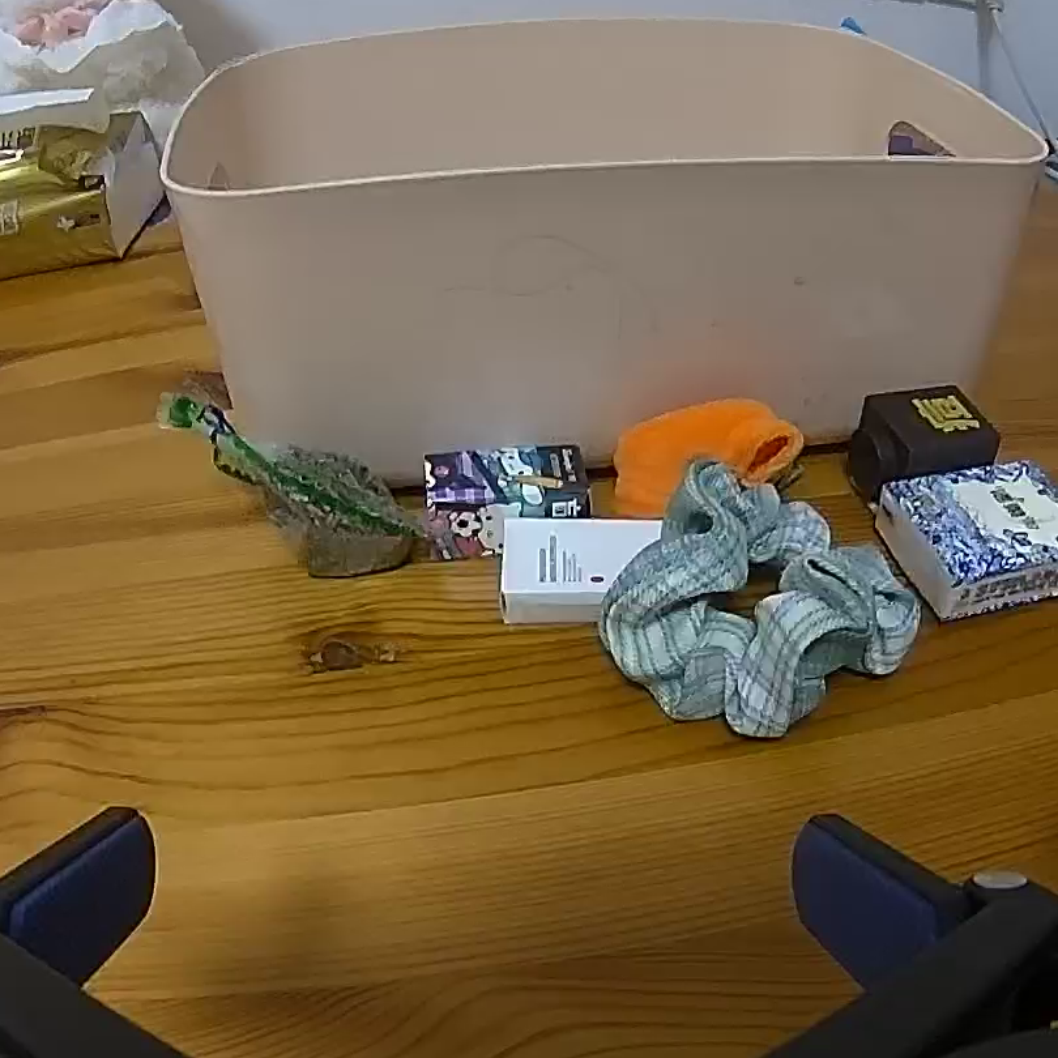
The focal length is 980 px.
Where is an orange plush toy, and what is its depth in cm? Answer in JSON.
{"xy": [739, 431], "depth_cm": 27.5}
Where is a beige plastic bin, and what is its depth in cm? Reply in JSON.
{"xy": [500, 231], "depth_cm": 24.9}
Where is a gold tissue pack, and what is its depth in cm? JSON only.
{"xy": [51, 178], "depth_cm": 47.1}
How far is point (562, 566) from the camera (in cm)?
27.7
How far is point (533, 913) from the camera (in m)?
0.216
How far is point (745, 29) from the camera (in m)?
0.387
